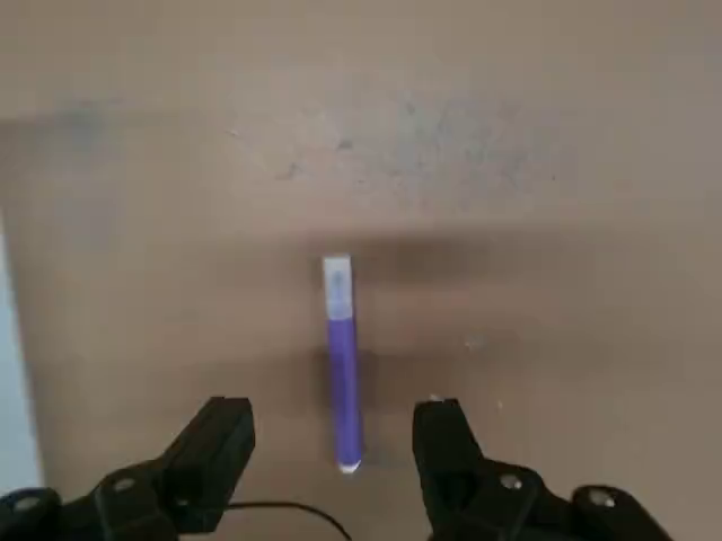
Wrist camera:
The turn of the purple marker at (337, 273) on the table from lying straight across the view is 86 deg.
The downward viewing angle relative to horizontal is 80 deg.
